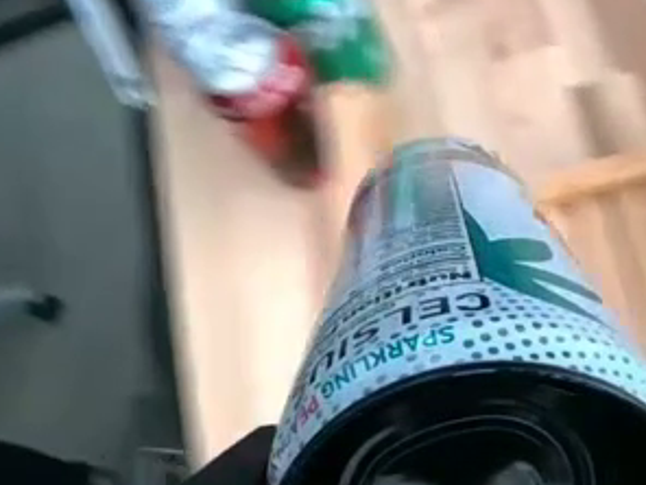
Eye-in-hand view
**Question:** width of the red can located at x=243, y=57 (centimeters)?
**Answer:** 5.9 centimeters, roughly.

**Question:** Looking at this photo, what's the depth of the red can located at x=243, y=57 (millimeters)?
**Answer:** The red can located at x=243, y=57 sits about 414 millimeters away.

